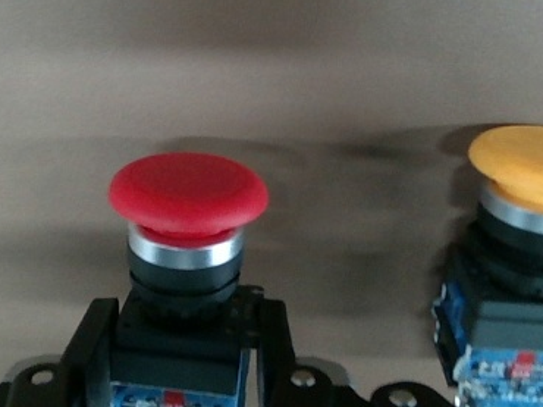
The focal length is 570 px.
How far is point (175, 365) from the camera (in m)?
0.140
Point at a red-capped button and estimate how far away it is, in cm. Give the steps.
Location: (184, 196)
Edge pixels: (110, 199), (266, 199)
Size in pixels = 266 - 110 = 156 px
Actual size ≈ 3.8 cm
Distance = focal length * actual size / size in pixels = 570 * 3.8 / 156 = 13.9 cm
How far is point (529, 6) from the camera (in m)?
0.154
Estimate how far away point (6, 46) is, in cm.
16.9
